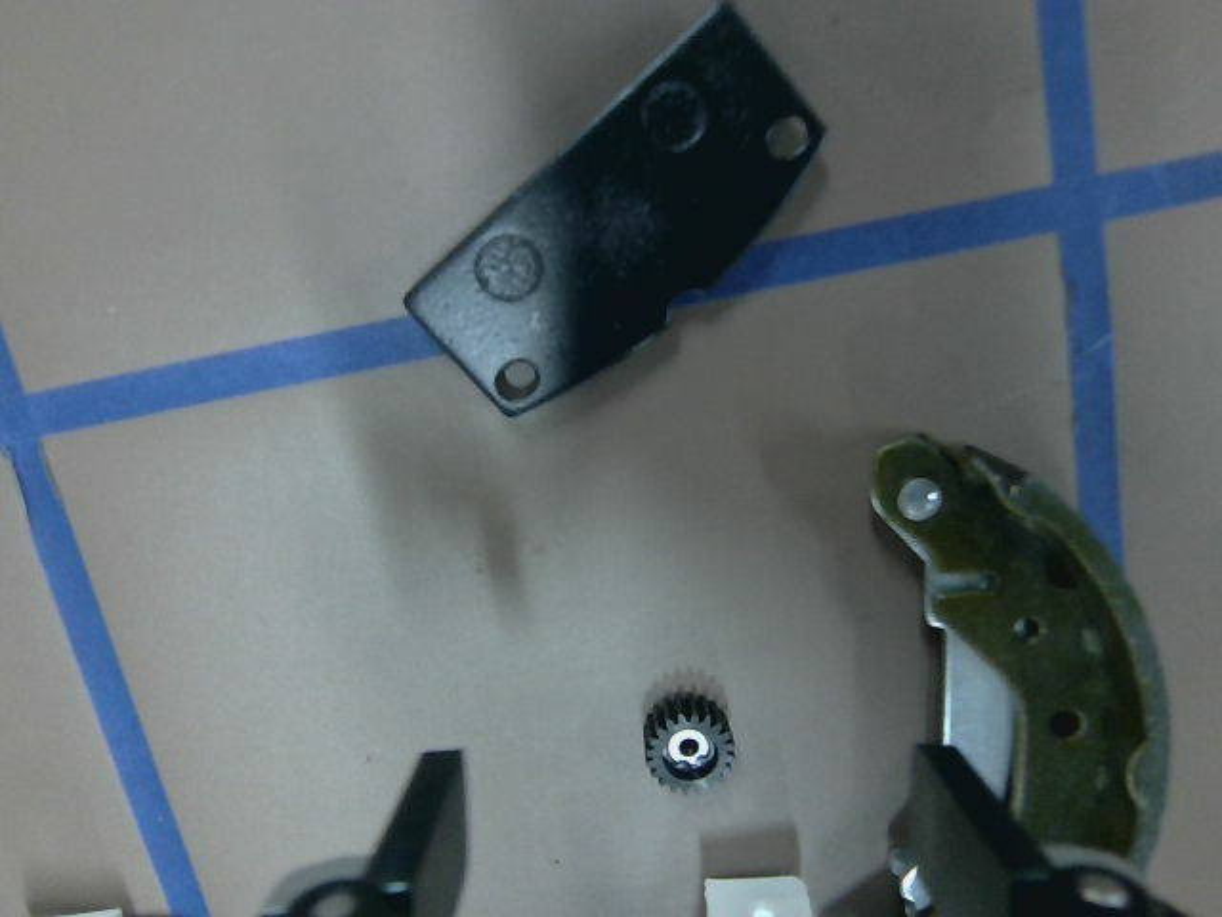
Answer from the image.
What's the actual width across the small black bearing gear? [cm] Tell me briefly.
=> Maybe 2.1 cm.
